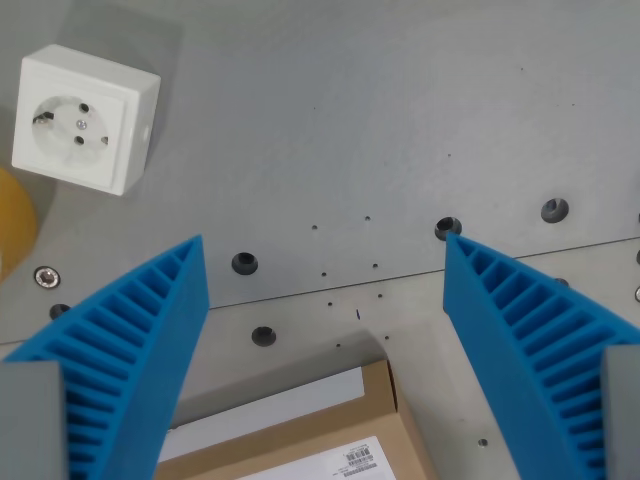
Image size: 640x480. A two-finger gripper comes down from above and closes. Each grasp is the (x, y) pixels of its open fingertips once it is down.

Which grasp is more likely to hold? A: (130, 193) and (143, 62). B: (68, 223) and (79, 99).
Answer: A

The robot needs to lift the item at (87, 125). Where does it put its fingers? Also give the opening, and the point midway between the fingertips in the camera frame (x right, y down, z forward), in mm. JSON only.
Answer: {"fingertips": [[15, 96], [164, 140]], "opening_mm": 85, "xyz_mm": [-134, -74, 351]}

